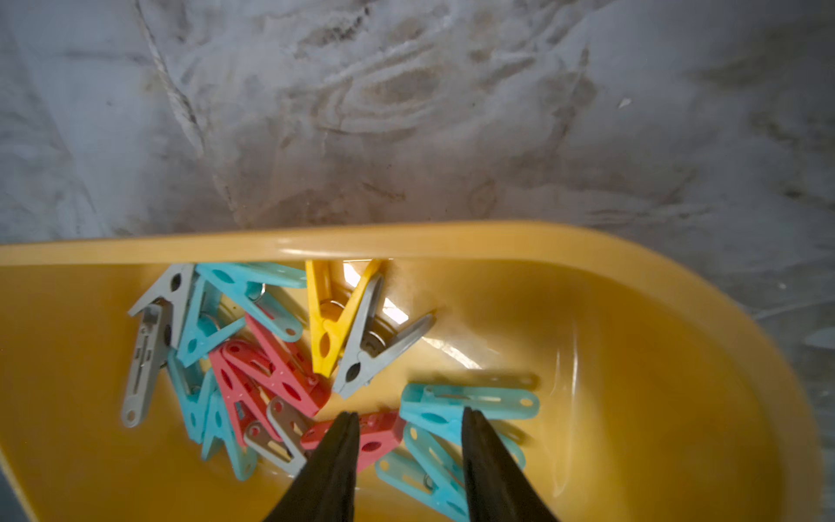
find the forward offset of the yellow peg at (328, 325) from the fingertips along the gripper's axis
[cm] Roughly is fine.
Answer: In the pointing direction, the distance still to close between the jaws and the yellow peg at (328, 325) is 4 cm.
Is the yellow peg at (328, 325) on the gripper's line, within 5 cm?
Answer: yes
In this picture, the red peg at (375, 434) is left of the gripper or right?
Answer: To grasp the red peg at (375, 434), the jaws have to slide left.
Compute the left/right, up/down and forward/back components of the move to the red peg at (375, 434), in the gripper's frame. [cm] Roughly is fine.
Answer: The hand-frame displacement from the fingertips to the red peg at (375, 434) is 2 cm left, 4 cm down and 2 cm forward.
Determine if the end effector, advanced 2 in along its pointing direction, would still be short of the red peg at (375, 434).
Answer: no
